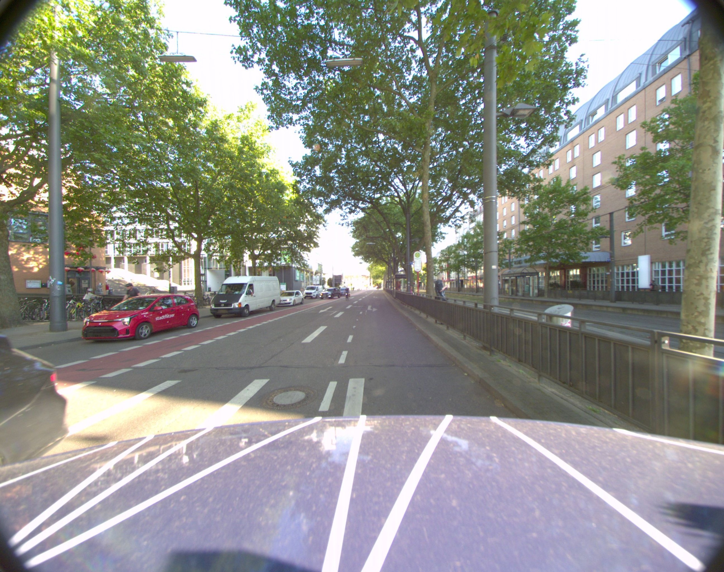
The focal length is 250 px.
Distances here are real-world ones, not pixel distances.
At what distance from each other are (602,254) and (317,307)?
3543 centimetres

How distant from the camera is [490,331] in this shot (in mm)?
4804

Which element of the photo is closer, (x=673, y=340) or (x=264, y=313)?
(x=673, y=340)

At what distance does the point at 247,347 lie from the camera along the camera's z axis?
7.45 m

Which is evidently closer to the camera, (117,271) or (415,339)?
(415,339)

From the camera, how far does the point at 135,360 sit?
21.2 ft

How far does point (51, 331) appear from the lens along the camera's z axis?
10.2 meters

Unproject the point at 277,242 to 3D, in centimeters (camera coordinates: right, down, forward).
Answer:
(-1136, -613, 3367)

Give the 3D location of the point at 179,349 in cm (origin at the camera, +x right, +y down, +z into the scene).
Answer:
(-545, 179, 752)

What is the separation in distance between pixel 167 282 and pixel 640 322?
76.1m

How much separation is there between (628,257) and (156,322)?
141 feet

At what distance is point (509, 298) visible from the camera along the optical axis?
25786mm

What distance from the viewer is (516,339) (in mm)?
3951

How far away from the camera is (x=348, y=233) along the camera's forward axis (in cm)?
2654

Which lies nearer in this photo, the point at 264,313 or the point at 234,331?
the point at 234,331

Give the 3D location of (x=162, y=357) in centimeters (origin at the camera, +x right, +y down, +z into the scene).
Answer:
(-521, 179, 660)

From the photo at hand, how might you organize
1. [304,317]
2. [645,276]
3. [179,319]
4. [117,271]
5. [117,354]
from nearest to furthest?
[117,354]
[179,319]
[304,317]
[645,276]
[117,271]

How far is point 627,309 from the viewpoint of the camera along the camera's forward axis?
531 inches

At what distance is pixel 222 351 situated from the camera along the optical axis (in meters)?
7.12

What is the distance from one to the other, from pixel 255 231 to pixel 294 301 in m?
11.1

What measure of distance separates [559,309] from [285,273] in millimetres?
52683

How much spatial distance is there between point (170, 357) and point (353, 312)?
1077 centimetres

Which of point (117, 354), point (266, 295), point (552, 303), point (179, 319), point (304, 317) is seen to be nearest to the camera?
point (117, 354)
